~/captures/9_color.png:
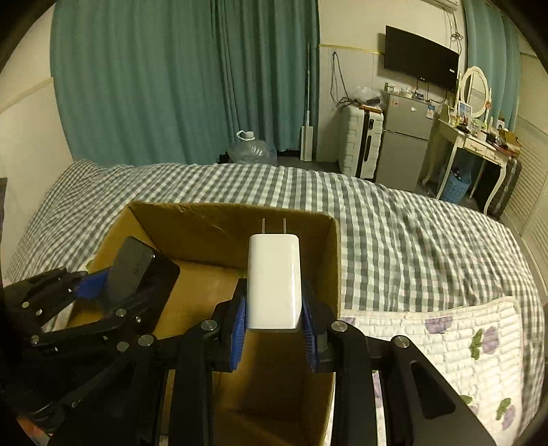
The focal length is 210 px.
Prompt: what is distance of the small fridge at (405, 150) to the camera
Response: Approximately 1332 millimeters.

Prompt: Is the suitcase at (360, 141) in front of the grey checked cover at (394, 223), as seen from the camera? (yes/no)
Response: No.

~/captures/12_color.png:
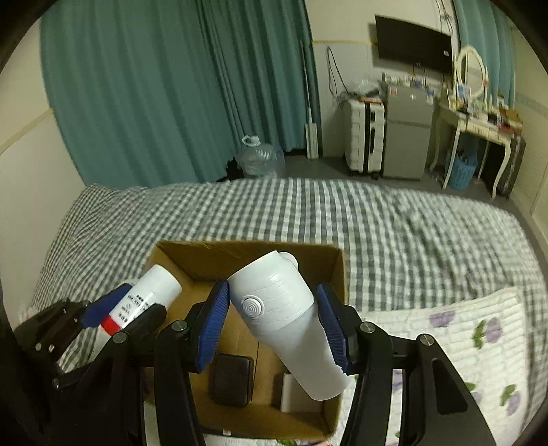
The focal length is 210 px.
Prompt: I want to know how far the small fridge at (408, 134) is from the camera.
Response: 1263 millimeters from the camera.

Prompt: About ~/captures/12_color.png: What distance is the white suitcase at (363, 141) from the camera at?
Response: That's 1397 millimeters.

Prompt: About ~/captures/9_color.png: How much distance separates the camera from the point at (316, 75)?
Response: Close to 1471 millimeters.

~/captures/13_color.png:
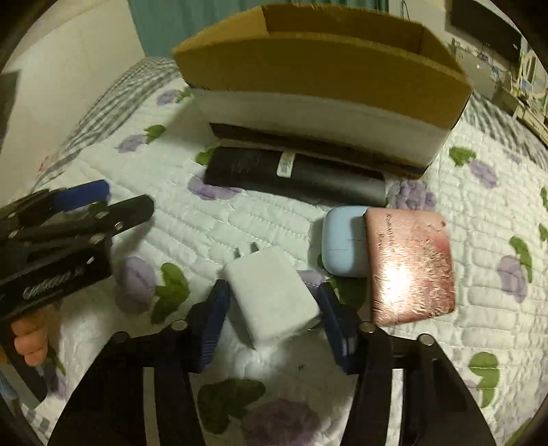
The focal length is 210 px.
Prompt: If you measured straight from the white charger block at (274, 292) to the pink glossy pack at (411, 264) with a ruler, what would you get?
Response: Somewhere around 78 millimeters.

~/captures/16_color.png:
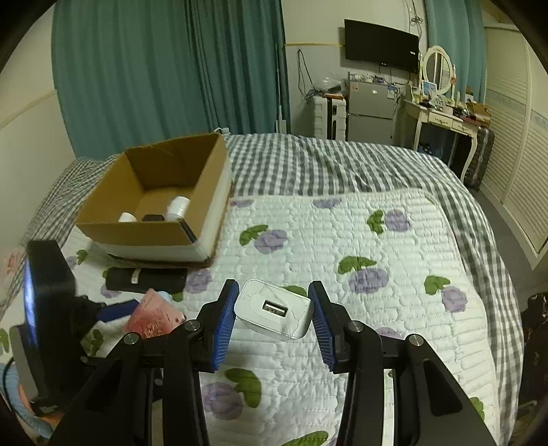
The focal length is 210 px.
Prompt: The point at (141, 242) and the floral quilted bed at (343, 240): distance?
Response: That's roughly 268 millimeters.

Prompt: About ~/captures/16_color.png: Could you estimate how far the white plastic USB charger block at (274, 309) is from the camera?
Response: 95 millimeters, roughly.

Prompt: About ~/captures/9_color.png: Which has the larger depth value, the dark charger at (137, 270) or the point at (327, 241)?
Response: That's the point at (327, 241).

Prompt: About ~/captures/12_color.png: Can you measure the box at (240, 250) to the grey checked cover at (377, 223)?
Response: 235 millimeters

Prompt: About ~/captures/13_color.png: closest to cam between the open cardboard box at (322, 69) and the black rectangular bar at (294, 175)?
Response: The open cardboard box, by the look of it.

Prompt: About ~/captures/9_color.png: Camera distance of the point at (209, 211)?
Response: Looks like 181 millimeters.

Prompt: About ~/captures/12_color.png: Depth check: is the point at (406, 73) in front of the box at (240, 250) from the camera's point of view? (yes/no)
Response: No.

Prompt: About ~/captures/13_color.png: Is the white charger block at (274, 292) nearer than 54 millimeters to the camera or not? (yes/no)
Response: No.

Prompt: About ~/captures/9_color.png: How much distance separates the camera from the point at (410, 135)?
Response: Maybe 1240 millimeters.

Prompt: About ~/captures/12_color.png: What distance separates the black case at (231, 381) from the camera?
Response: It's about 193 millimeters away.

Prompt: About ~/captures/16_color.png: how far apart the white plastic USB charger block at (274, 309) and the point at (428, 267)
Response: ~235 millimeters

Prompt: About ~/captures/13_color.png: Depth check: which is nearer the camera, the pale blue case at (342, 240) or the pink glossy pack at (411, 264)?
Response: That's the pink glossy pack.

